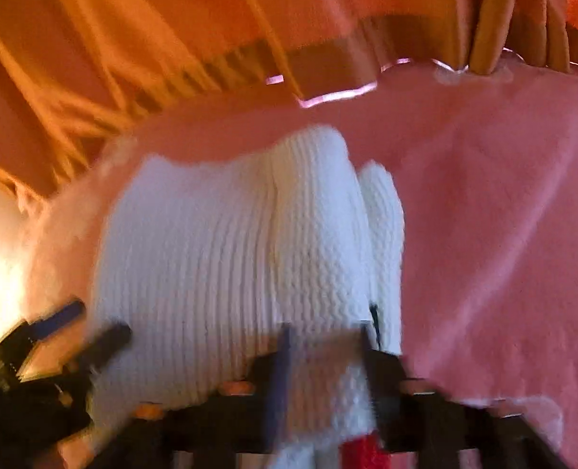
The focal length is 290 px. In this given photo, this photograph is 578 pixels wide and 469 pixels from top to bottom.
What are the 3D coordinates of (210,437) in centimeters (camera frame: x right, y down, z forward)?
(-2.2, 5.2, 6.2)

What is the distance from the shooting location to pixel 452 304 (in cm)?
18.4

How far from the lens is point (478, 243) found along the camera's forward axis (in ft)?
0.64

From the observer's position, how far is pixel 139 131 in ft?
1.61

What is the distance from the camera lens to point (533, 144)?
8.22 inches

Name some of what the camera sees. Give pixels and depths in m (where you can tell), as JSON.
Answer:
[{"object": "small white knitted garment", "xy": [227, 264]}, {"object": "pink bed sheet", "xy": [536, 249], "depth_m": 0.174}]

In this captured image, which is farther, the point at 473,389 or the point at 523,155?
the point at 523,155

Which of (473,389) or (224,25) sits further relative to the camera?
(224,25)

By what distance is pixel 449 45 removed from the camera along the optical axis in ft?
0.87

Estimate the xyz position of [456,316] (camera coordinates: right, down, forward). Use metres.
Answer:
(0.119, 0.057, 0.180)

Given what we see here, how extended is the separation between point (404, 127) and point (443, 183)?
0.279 ft

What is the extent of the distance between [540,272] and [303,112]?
0.32 meters

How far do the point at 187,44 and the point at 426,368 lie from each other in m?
0.46

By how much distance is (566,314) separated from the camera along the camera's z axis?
0.466 feet

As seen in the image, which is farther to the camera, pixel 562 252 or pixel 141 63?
pixel 141 63

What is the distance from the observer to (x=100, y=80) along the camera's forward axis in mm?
357

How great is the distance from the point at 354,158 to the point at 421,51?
0.19m

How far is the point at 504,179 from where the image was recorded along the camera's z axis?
0.684ft
